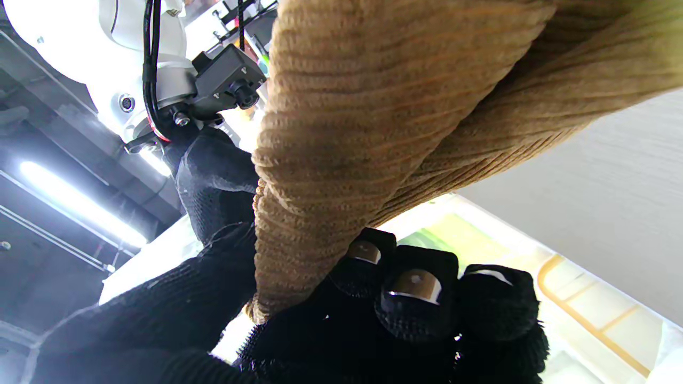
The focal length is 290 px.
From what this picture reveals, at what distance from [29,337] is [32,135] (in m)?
2.023

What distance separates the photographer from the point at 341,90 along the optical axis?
6.7cm

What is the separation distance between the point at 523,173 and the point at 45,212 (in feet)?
11.845

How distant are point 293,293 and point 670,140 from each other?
31.4 cm

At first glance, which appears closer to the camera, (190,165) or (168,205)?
(190,165)

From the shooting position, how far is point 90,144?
3.064 m

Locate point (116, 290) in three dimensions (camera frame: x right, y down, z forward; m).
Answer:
(-0.762, 0.305, 1.018)

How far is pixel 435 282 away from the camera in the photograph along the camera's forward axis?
0.085 metres

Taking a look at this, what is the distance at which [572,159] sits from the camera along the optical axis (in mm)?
319

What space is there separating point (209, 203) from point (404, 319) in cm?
14.9

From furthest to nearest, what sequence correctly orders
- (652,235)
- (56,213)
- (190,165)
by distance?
(56,213)
(652,235)
(190,165)

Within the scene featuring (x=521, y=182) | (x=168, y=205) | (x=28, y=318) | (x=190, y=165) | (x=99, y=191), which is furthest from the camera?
(x=168, y=205)

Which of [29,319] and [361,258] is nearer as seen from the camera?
[361,258]

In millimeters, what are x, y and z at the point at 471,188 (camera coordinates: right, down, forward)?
(278, -31, 588)

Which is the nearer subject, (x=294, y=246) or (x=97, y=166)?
(x=294, y=246)

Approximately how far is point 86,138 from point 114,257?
1310 mm

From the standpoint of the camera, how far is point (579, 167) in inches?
12.54

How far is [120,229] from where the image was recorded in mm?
3069

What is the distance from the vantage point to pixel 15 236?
2.326 m

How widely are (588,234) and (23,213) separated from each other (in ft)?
11.906

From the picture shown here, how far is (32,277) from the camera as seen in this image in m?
2.253

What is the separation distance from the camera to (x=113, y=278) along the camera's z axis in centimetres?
110.1

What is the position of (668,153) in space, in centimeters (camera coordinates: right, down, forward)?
(27.0, -4.1, 23.0)
